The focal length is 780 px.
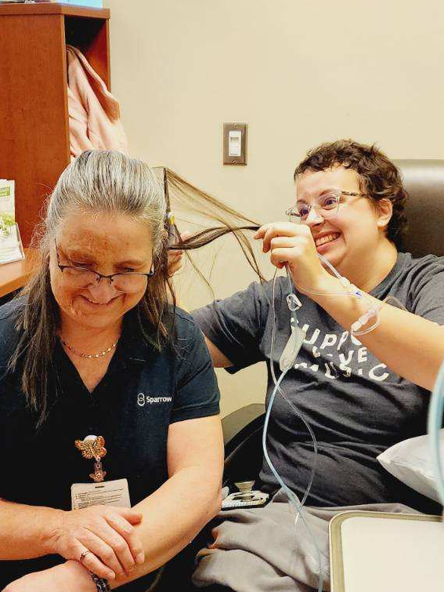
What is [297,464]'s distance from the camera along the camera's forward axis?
1526 millimetres

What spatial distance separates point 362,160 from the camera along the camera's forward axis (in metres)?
1.62

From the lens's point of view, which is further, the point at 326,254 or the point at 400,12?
the point at 400,12

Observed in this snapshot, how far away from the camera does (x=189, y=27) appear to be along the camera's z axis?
2.19 metres

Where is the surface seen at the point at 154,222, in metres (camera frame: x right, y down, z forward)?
(-0.11, -0.11, 1.22)

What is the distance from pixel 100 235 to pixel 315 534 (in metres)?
0.63

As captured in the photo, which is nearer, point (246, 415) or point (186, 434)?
point (186, 434)

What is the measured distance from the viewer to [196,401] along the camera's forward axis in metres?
1.36

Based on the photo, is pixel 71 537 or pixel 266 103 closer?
pixel 71 537

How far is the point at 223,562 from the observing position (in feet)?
4.27

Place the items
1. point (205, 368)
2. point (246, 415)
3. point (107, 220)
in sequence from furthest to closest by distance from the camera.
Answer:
point (246, 415) → point (205, 368) → point (107, 220)

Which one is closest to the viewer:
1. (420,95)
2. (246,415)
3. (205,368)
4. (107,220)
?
(107,220)

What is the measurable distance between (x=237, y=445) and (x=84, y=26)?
1.31 metres

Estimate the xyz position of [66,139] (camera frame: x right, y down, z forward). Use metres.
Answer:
(-0.41, -0.41, 2.04)

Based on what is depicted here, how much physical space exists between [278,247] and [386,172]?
40cm

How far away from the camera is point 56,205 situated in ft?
3.97

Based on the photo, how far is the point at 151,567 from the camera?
1198 mm

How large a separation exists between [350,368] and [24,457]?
2.11 ft

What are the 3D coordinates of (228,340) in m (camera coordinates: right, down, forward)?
(0.01, 0.10, 1.71)

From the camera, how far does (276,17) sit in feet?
6.98

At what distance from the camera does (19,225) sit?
2131 millimetres

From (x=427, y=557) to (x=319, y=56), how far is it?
140cm

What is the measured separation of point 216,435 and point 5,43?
1235 mm
